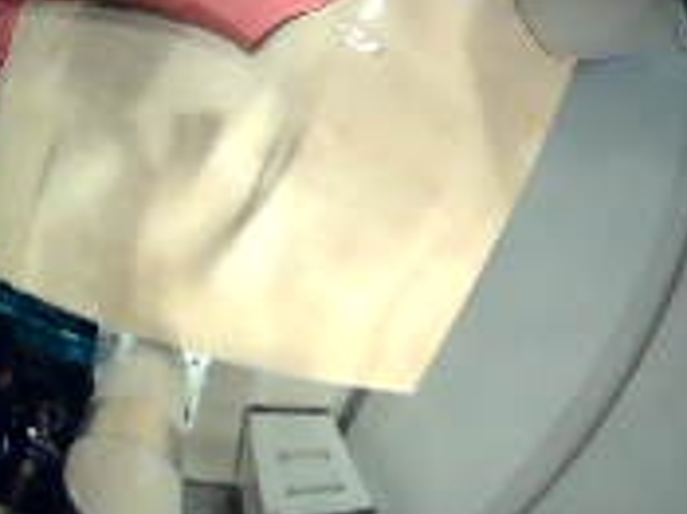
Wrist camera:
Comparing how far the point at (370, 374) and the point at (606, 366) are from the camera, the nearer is the point at (370, 374).
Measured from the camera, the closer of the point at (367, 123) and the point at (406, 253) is the point at (367, 123).
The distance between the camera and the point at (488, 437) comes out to 650 millimeters.
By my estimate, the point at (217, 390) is 1079 millimeters from the camera.
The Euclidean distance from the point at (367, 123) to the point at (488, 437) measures 814 millimeters.
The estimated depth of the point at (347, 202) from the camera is 293 millimeters.
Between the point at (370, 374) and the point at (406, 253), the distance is 168 millimeters.
